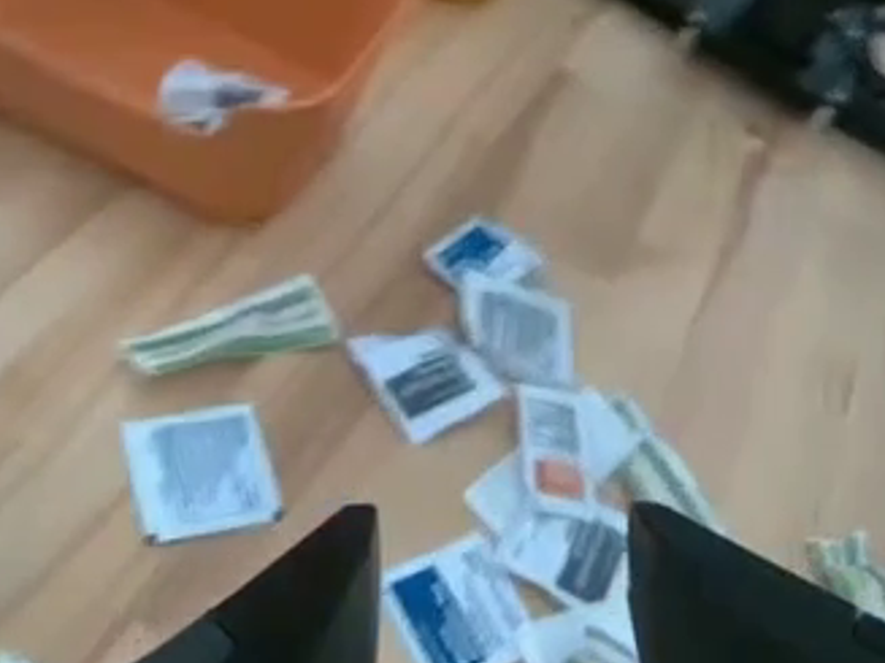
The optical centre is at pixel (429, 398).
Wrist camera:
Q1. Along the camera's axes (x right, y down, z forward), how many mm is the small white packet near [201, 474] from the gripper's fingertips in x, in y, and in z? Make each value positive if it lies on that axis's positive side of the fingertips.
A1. -93, 9, 208

